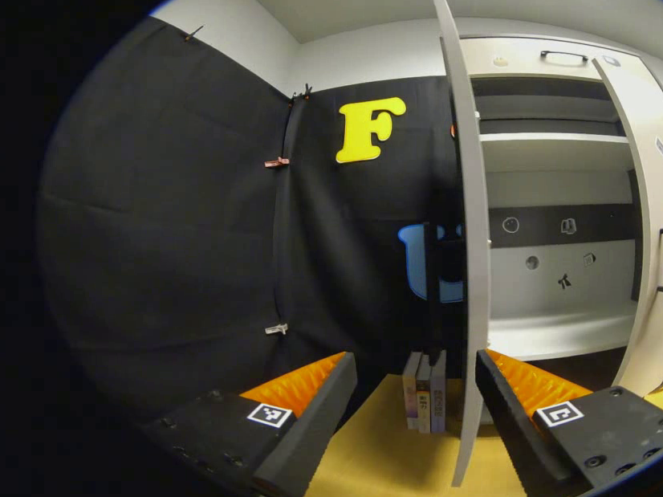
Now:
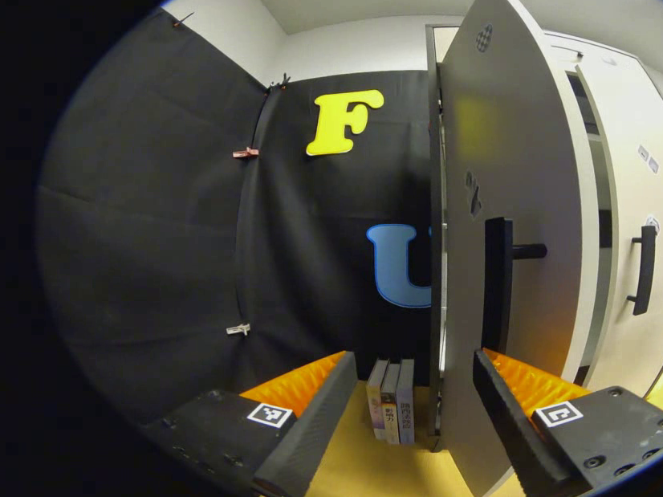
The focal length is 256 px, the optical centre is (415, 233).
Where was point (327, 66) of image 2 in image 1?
[345, 74]
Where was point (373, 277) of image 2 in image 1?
[405, 275]
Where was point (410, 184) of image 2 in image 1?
[437, 186]
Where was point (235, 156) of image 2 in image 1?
[267, 165]
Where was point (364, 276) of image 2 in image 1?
[397, 275]
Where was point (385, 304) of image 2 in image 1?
[418, 301]
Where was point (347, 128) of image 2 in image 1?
[374, 135]
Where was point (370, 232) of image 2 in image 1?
[401, 233]
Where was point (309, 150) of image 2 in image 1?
[338, 158]
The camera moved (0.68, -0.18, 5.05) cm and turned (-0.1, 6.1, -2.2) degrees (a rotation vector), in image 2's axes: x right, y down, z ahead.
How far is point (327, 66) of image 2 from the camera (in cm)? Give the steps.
In image 1: (345, 74)
Lens distortion: too large to triangulate
Depth by eye ≈ 89.8 cm
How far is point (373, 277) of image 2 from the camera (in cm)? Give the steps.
In image 1: (405, 275)
Lens distortion: too large to triangulate
Depth by eye ≈ 85.7 cm
